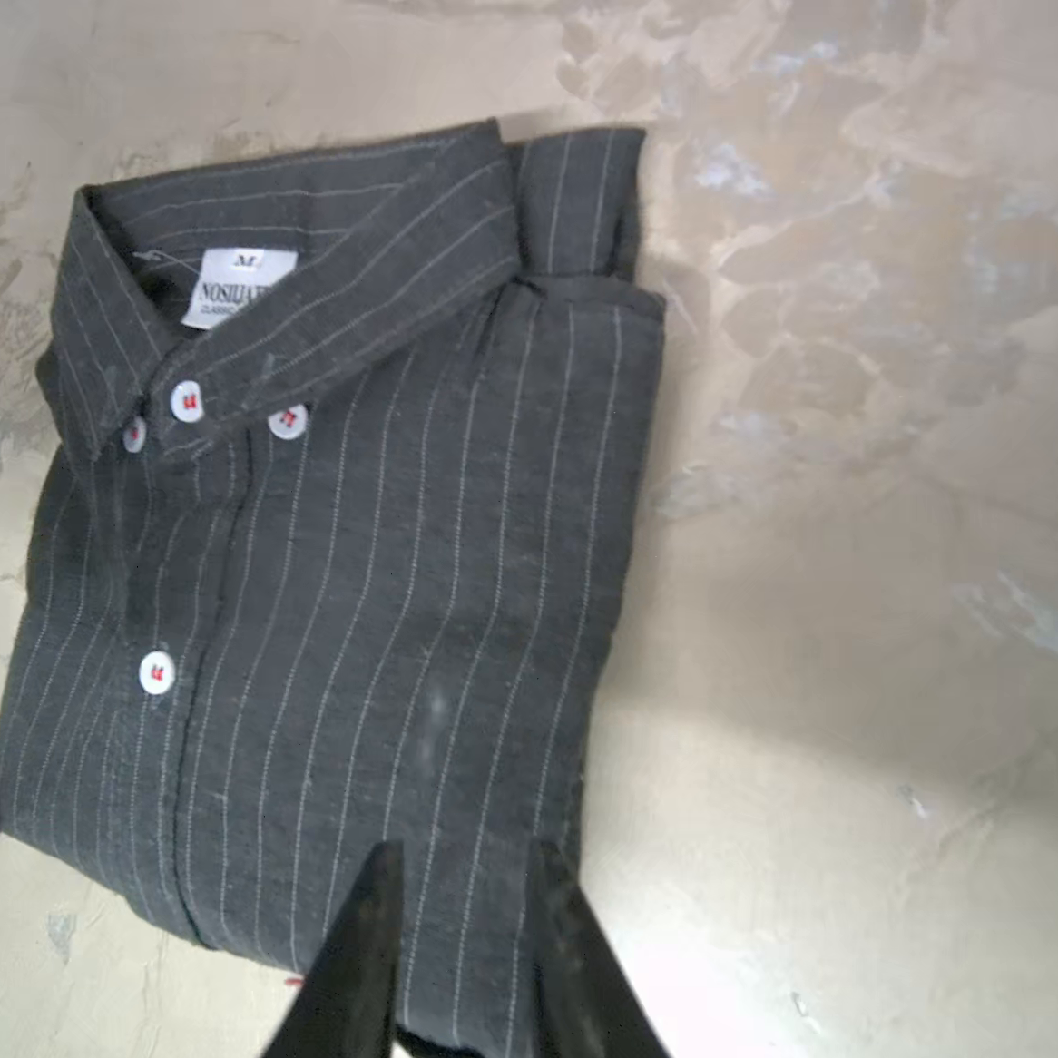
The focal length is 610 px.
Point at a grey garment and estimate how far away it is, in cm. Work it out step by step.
Position in the image: (375, 576)
Edge pixels: (251, 956), (386, 144)
Apparent span = sqrt((386 - 251)^2 + (956 - 144)^2) = 823 px
Physical span: about 22.1 cm
Depth = focal length * physical span / apparent span = 610 * 22.1 / 823 = 16.4 cm
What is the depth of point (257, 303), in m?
0.177
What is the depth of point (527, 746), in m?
0.144
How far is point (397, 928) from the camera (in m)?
0.084
